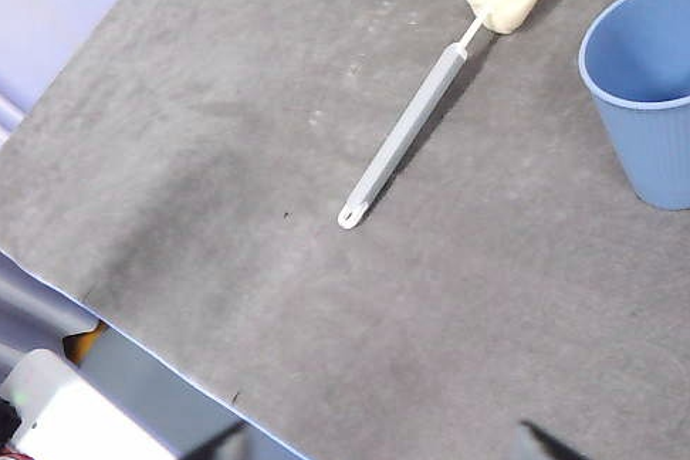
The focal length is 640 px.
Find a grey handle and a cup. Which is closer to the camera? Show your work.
Grey handle: at (393, 148), depth ≈ 49.1 cm
Cup: at (667, 58), depth ≈ 35.7 cm
Comparison: 35.7 < 49.1
Answer: cup
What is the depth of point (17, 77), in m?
1.212
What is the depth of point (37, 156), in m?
0.748
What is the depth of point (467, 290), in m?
0.423
